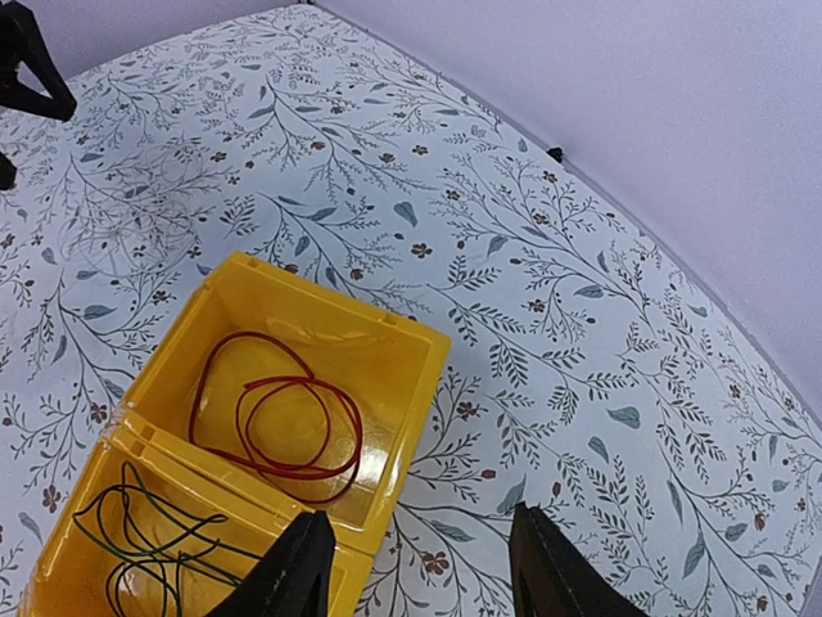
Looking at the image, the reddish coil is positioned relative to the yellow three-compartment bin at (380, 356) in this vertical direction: down.
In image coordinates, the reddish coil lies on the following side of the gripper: left.
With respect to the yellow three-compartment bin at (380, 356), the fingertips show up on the right side of the frame.
